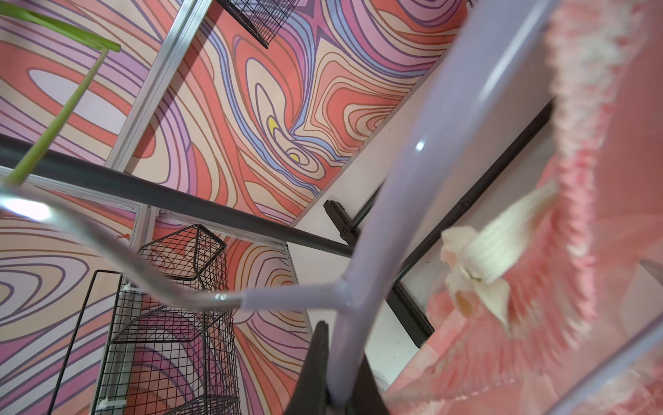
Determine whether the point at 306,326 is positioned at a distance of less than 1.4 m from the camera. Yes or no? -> Yes
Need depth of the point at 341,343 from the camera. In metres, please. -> 0.062
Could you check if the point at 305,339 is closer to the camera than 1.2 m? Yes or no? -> Yes
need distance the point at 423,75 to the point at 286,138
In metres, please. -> 0.391
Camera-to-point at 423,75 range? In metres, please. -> 0.611
